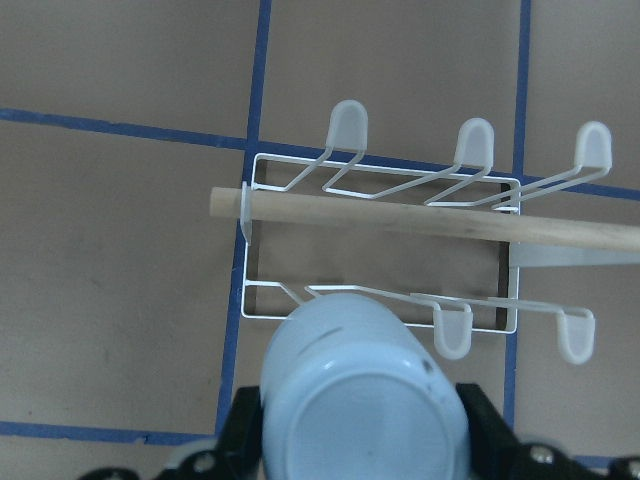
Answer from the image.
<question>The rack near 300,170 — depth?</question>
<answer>38.2cm</answer>
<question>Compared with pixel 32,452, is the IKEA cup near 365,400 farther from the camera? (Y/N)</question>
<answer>N</answer>
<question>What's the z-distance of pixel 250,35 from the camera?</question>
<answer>38.7cm</answer>
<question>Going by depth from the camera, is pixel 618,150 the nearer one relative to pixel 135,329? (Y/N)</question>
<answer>N</answer>
